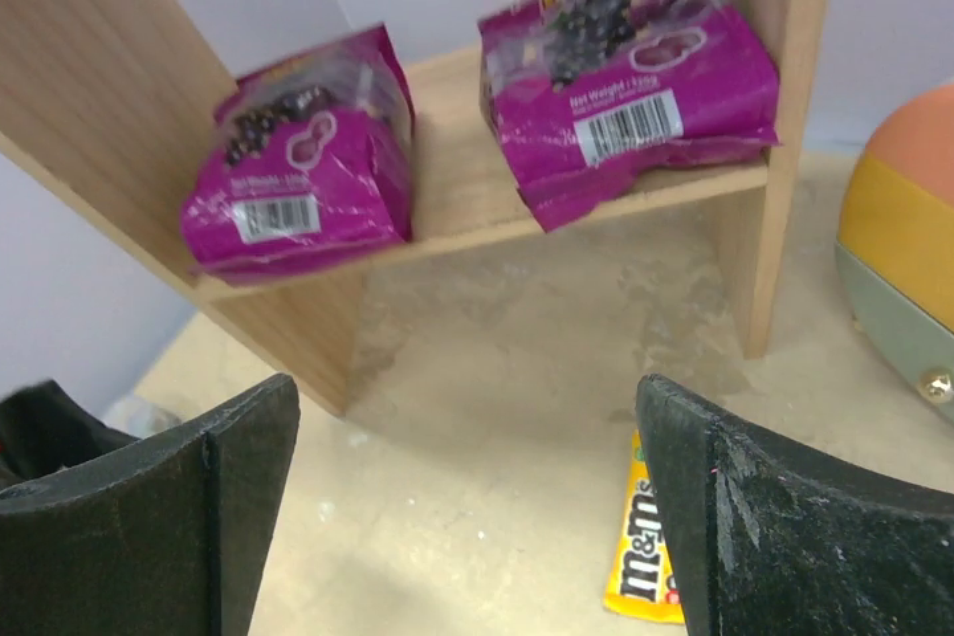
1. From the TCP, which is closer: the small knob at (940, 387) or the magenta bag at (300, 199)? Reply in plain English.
The magenta bag, it's closer.
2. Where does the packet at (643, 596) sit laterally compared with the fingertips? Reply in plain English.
I'd say 0.118 meters right.
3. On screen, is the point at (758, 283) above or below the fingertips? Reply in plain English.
The point at (758, 283) appears above the fingertips in the 2D image.
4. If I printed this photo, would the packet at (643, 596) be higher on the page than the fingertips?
No.
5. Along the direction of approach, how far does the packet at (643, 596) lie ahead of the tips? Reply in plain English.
Approximately 0.019 meters.
